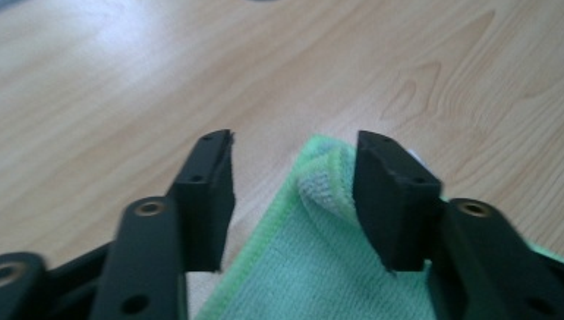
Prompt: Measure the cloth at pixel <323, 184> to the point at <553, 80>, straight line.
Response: I'd say 17.3 cm.

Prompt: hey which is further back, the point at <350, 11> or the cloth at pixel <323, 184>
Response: It would be the point at <350, 11>.

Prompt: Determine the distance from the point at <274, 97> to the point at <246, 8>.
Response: It comes to 7.9 cm.

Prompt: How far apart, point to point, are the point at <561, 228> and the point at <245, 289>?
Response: Somewhere around 15.3 cm.

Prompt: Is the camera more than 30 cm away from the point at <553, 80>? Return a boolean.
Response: False

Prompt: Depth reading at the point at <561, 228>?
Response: Looks like 15.5 cm.

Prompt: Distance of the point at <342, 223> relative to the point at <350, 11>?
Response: About 15.4 cm, straight-line.

